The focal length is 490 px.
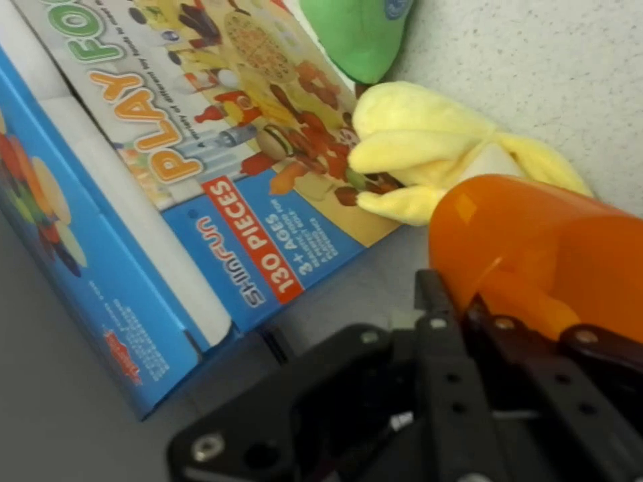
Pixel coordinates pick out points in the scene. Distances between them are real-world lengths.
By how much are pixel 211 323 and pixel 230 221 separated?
0.049 meters

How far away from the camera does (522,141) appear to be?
0.241 meters

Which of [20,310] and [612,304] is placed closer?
[612,304]

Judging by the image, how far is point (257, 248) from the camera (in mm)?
236

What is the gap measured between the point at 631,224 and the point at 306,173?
0.170m

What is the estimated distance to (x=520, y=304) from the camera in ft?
0.448

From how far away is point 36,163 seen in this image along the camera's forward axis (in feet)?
0.787

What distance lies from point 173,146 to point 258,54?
0.094 metres

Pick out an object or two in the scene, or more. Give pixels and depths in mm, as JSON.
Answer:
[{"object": "orange cup", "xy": [627, 268], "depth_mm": 145}]

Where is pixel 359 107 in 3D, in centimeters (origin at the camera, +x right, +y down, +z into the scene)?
(2.2, -7.5, 27.6)

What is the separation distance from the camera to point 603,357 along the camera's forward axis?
109 mm

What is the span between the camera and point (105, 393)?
1.432 ft

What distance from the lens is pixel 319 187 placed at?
0.891 feet

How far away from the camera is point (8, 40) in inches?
8.84

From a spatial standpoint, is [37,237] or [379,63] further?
[37,237]

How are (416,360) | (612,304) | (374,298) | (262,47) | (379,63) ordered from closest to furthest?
1. (416,360)
2. (612,304)
3. (379,63)
4. (262,47)
5. (374,298)

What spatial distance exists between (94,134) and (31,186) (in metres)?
0.067

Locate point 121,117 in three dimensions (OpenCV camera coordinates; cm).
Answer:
(-9.1, -5.7, 23.0)
